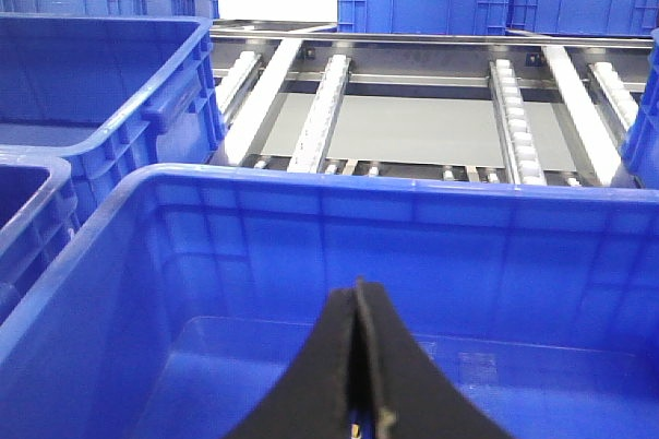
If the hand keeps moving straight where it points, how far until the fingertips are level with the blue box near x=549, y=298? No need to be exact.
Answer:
27 cm
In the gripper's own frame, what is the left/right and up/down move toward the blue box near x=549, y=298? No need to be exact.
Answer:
Right: 16 cm, down: 17 cm
